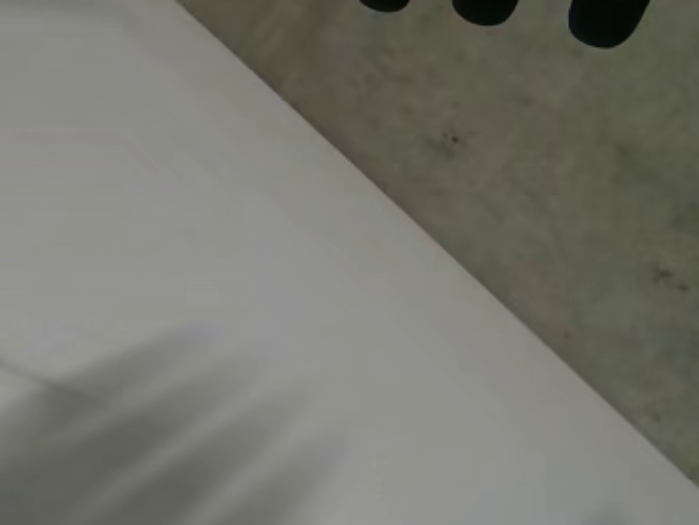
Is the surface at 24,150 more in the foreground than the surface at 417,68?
yes
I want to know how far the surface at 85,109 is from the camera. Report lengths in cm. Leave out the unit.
43.4
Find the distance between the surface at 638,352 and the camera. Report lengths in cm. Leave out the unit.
68.3
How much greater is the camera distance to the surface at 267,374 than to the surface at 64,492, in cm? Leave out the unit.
12.6
